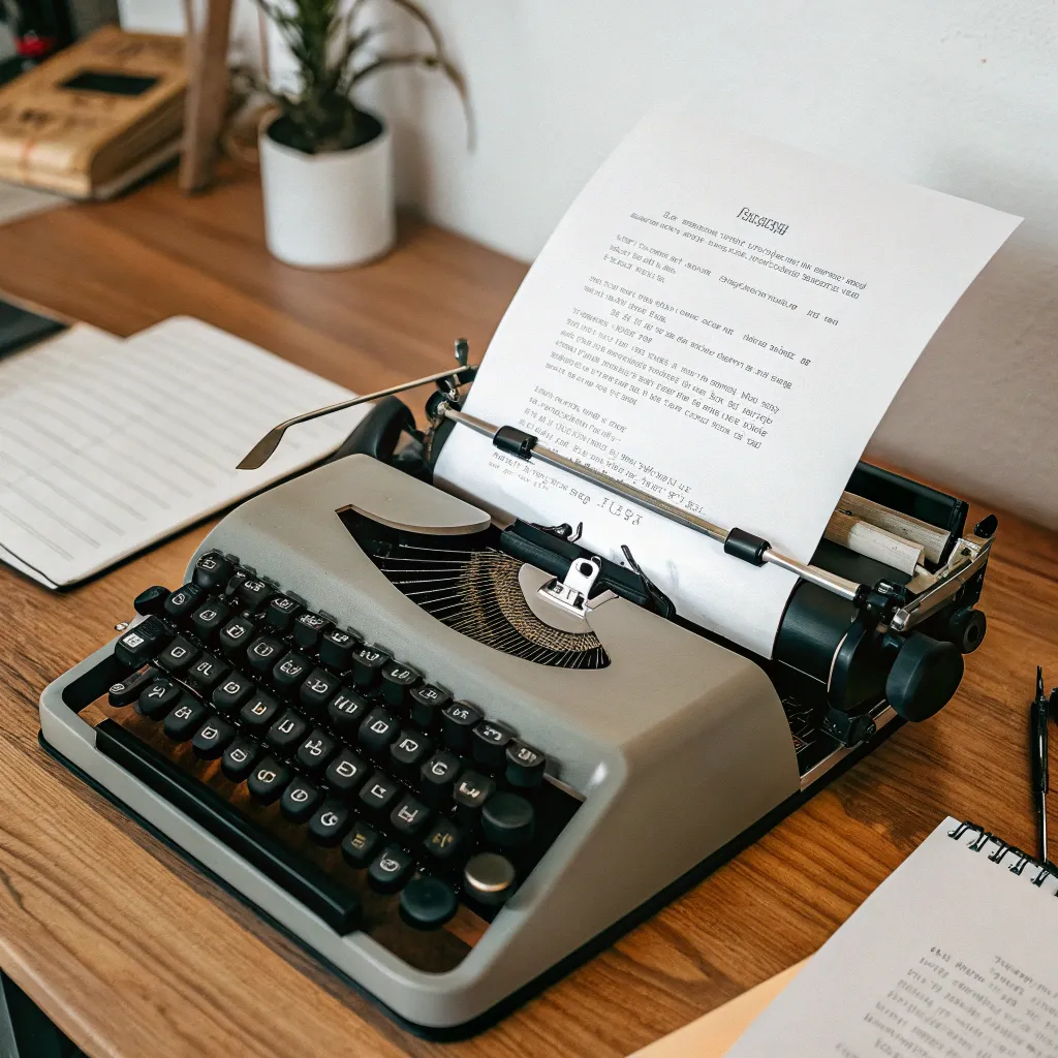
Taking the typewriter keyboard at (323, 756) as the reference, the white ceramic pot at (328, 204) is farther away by 18.4 in.
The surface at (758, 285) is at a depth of 32.3 in.
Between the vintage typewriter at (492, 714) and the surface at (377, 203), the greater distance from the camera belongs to the surface at (377, 203).
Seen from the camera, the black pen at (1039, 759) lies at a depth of 33.1 in.
